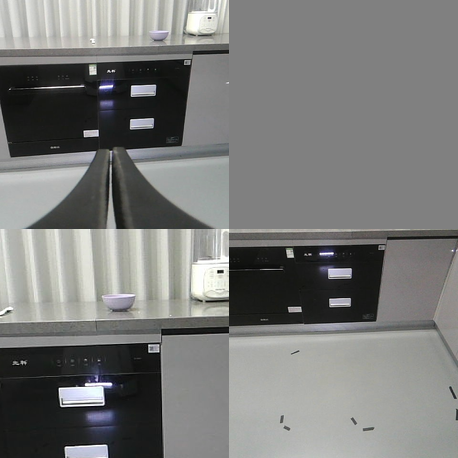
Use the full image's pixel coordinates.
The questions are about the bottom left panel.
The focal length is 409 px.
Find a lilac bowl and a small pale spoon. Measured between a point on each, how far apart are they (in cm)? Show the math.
Lilac bowl: pixel (119, 302), depth ≈ 159.3 cm
Small pale spoon: pixel (6, 310), depth ≈ 165.8 cm
Gap in the image plane ≈ 46.1 cm
Depth gap = 165.8 − 159.3 = 6.5 cm
Distance = √(gap in the image plane² + depth gap²) = √(46.1² + 6.5²) = 46.6 cm
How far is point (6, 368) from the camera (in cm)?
147.6
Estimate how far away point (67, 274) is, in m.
2.01
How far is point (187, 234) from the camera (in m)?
1.98
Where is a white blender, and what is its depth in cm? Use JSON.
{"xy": [215, 259], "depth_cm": 184.2}
